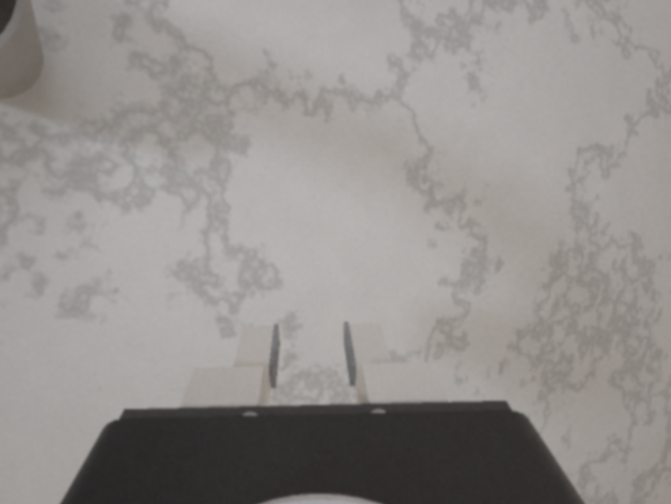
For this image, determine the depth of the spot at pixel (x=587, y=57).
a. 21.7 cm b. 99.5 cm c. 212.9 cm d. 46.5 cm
d

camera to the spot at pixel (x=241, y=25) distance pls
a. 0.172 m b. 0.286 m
b

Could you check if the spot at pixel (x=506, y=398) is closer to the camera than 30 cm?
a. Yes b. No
b

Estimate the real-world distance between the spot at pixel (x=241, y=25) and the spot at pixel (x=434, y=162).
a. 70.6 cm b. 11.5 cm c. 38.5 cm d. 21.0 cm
d

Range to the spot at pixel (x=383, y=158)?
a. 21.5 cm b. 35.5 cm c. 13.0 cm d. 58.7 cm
b

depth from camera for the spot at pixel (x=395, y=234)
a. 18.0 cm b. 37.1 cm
b

